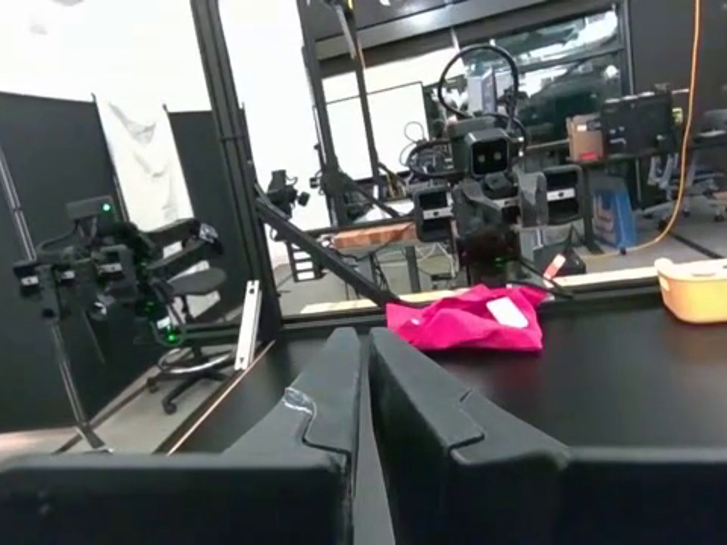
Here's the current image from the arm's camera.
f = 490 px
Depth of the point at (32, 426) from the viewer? 8.1 ft
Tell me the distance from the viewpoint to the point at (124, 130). 10.4 ft
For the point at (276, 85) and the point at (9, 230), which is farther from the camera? the point at (276, 85)
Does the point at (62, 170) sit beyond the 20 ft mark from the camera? no
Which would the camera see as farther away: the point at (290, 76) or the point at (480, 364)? the point at (290, 76)
